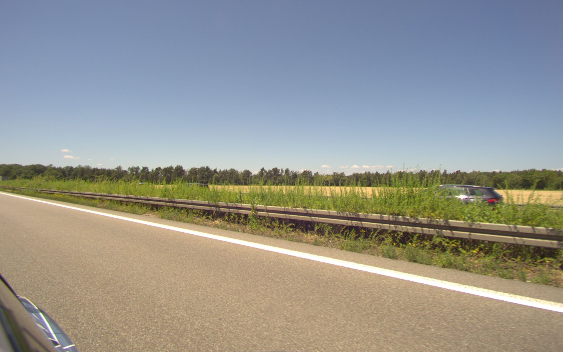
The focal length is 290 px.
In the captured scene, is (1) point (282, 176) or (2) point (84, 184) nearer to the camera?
(1) point (282, 176)

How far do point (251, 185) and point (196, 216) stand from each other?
3.04 meters

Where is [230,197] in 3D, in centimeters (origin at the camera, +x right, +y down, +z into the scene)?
(-159, 75, 1000)

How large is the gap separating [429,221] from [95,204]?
16.6 m

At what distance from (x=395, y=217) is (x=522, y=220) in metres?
1.98

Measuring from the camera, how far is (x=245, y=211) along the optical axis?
8860mm

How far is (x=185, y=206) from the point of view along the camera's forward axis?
437 inches

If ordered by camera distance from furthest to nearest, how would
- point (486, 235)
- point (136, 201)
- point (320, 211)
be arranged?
point (136, 201) > point (320, 211) > point (486, 235)

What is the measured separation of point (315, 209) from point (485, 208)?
3563 millimetres

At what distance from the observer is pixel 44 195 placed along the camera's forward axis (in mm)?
25480

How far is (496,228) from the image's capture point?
4845mm

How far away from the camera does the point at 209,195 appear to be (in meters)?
11.3

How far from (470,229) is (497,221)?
436mm

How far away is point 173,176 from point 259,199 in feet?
17.3

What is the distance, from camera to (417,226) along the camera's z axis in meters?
5.70

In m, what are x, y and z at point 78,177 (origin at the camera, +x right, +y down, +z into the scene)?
(-16.61, 0.21, 24.39)

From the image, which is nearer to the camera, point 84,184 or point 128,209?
point 128,209

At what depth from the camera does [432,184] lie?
6.03 meters

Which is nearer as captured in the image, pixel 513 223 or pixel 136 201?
pixel 513 223

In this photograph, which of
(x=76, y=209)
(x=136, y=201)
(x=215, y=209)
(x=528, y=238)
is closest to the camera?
(x=528, y=238)

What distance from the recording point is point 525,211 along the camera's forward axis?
4.80m

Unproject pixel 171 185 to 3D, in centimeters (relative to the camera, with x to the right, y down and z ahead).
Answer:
(-468, 45, 1298)

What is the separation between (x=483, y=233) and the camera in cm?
498
